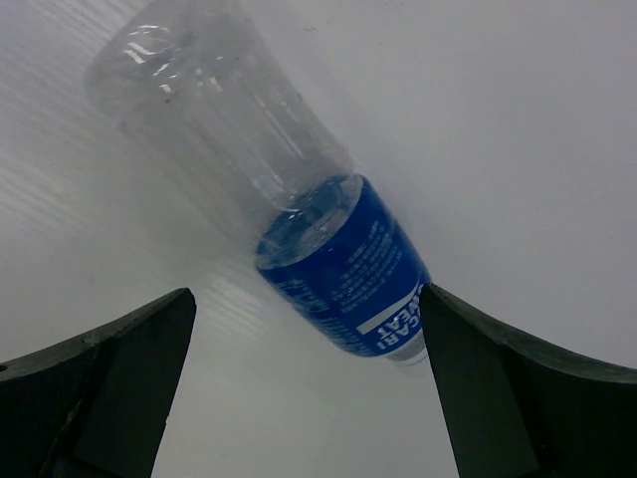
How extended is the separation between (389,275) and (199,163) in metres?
0.106

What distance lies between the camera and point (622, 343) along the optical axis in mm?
322

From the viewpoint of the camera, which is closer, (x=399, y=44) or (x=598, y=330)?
(x=399, y=44)

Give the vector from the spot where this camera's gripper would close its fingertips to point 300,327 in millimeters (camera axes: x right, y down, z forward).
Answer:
(-7, 32, 88)

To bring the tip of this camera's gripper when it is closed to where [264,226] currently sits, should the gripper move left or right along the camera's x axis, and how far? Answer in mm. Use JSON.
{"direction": "left", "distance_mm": 25}

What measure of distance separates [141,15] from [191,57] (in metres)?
0.025

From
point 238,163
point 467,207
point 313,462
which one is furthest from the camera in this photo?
point 313,462

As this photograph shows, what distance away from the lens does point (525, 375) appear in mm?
72

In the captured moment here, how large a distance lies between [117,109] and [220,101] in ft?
0.150

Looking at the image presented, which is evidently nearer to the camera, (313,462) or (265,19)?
(265,19)

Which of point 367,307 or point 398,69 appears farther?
point 398,69

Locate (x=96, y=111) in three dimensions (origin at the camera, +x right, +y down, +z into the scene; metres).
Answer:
(-0.100, -0.059, 0.174)

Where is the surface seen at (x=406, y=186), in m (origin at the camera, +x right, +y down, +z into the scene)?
(0.049, -0.032, 0.226)

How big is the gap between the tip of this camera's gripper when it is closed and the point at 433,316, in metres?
0.047

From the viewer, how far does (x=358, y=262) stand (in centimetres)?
16.5

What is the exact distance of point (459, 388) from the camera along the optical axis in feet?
0.350

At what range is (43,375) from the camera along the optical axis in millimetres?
70

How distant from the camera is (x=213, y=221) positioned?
0.668ft

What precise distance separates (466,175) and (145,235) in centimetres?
18.2

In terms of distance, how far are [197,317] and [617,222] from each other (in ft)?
0.956

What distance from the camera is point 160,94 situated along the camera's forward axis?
0.179 m

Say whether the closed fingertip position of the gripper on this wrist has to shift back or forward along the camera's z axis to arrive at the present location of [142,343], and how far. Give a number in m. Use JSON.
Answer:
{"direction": "back", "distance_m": 0.043}

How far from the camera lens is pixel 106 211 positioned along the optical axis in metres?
0.189

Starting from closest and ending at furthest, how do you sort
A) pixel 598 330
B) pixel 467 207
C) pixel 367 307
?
pixel 367 307 < pixel 467 207 < pixel 598 330

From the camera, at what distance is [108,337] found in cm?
9.4

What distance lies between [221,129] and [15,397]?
150 mm

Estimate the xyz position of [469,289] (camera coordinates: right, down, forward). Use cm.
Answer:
(9.9, 3.1, 26.1)
